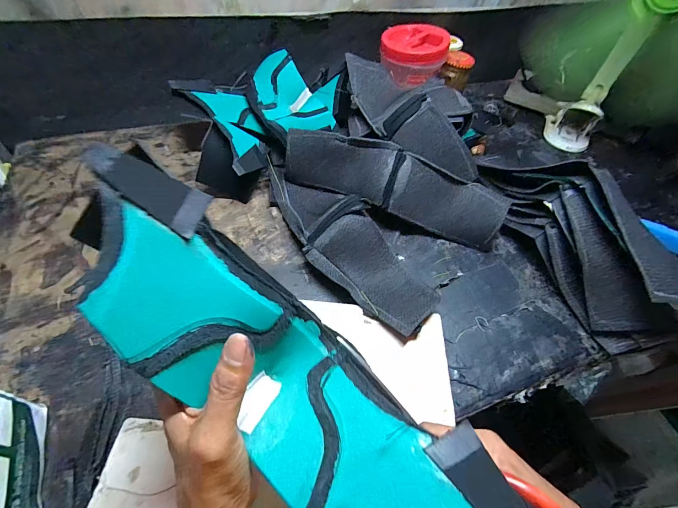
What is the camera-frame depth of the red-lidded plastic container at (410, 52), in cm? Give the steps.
Edges: (379, 52), (448, 52)
Actual size across the view ≈ 12.7 cm
Apparent size = 448 - 379 = 69 px
Focal length ≈ 330 px
Depth = focal length * actual size / apparent size = 330 * 12.7 / 69 = 60.7 cm
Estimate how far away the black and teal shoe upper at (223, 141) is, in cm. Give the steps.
Edges: (210, 81), (244, 203)
Actual size across the view ≈ 19.6 cm
Apparent size = sqrt((244 - 210)^2 + (203 - 81)^2) = 127 px
Depth = focal length * actual size / apparent size = 330 * 19.6 / 127 = 50.9 cm
